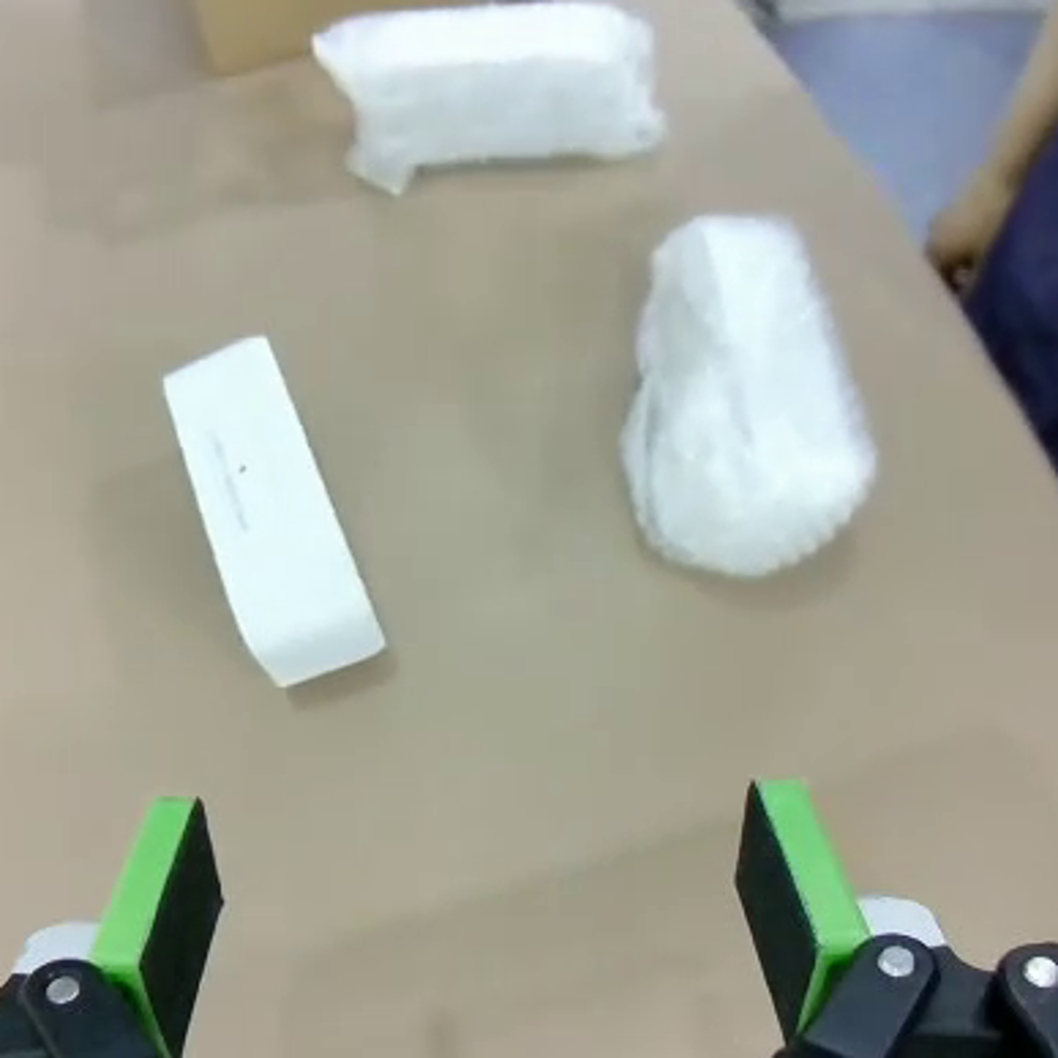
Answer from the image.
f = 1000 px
Grasp planning: width of the bare clock, in millimeters? A rough figure will do. Format: JSON Answer: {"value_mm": 47}
Compute the real length of the bare clock. Answer in millimeters. A rough figure will do. Format: JSON Answer: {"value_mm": 138}
Quick one: the bare clock or the wrapped clocks, which is farther out from the camera? Format: JSON Answer: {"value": "wrapped clocks"}
